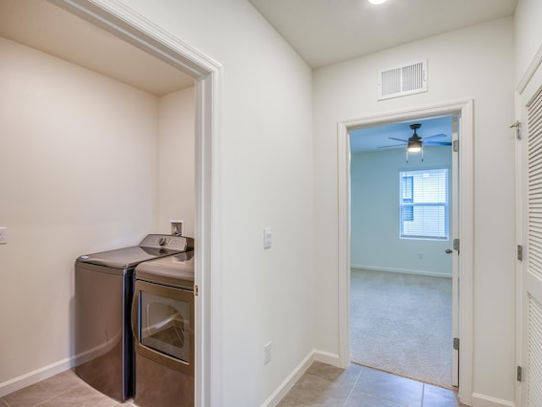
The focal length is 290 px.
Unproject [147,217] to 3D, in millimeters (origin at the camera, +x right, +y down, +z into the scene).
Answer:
(-1301, 146, 3061)

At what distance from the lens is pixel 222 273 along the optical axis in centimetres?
154

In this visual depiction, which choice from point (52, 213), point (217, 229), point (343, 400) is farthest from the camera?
point (52, 213)

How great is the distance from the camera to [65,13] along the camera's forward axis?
1.82 m

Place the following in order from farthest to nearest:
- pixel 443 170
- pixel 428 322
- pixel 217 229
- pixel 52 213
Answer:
pixel 443 170 → pixel 428 322 → pixel 52 213 → pixel 217 229

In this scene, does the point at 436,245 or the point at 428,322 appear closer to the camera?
the point at 428,322

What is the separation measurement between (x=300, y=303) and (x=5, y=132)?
2554 mm

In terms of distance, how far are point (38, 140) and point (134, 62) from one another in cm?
97

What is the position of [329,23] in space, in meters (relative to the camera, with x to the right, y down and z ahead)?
(0.40, -1.23, 1.95)

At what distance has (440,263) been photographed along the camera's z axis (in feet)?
17.9

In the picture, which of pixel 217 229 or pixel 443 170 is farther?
pixel 443 170

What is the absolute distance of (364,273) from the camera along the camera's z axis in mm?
5869

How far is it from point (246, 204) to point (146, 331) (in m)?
1.10

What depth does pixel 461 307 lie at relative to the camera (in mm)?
1981

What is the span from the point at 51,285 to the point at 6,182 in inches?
34.0

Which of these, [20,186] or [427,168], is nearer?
[20,186]

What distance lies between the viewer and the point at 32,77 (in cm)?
225

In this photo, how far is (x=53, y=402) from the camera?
79.9 inches

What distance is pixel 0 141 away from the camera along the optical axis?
211 centimetres

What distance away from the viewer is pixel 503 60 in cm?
186

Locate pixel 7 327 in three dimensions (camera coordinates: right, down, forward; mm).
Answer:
(-1925, 903, 2136)

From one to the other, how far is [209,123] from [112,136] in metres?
1.77

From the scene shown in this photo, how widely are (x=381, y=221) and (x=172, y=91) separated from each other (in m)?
4.78
